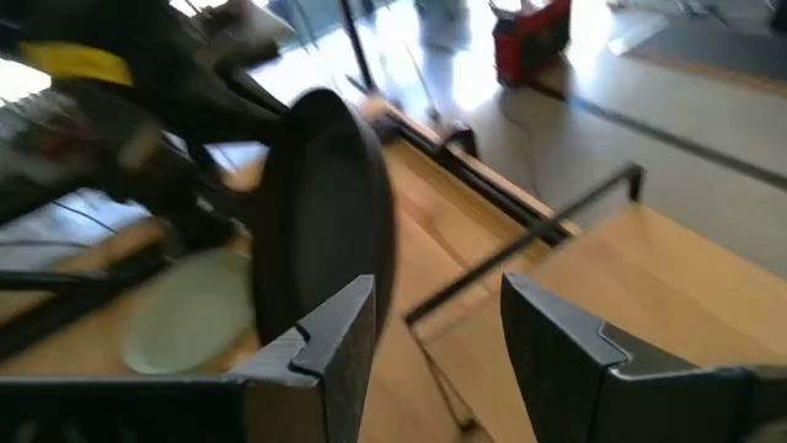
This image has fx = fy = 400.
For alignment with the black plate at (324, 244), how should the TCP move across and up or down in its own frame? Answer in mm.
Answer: Aligning the claw with the black plate at (324, 244) in the tool frame takes 60 mm to the left and 48 mm down.
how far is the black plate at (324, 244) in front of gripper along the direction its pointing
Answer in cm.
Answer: 13.9 cm or so.
